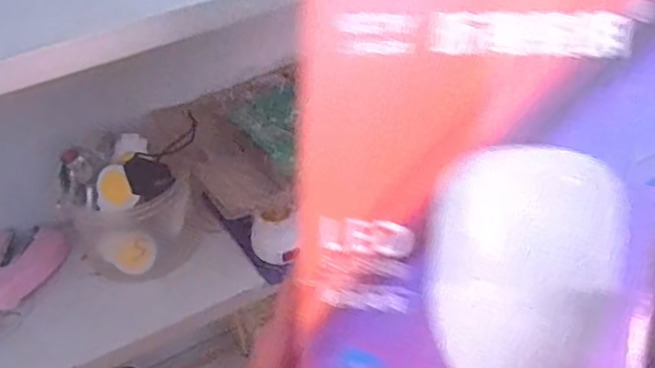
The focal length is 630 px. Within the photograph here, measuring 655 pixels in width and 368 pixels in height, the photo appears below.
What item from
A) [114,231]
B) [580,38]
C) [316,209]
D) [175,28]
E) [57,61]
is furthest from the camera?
[114,231]

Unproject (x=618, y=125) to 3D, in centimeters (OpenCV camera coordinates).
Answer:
(9.7, -2.0, 21.6)

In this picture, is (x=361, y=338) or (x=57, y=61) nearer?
(x=361, y=338)

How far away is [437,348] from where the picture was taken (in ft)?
0.770

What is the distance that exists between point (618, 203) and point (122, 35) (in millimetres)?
304

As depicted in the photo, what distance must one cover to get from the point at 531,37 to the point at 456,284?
8.9cm

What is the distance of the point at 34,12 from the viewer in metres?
0.581

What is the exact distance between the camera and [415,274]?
23.2 cm

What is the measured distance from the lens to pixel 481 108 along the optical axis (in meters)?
0.218

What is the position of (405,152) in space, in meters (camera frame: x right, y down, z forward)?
(0.028, -0.011, 0.226)

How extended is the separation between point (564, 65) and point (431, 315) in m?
0.098

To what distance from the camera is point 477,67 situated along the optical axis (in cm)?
21.6

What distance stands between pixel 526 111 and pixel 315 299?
0.102m

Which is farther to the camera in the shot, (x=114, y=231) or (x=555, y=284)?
(x=114, y=231)

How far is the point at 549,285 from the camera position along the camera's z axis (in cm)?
22.8

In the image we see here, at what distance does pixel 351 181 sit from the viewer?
9.09 inches

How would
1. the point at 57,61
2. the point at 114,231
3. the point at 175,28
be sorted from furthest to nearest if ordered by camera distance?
the point at 114,231 → the point at 175,28 → the point at 57,61

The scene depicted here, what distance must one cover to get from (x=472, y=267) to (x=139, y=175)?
1.232 feet

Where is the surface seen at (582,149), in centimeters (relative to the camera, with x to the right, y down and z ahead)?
(8.7, -1.2, 21.9)

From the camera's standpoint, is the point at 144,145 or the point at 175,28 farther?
the point at 144,145

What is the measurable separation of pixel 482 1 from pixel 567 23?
2.9 centimetres

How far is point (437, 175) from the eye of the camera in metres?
0.225

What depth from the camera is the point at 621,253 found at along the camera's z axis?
22.3 cm
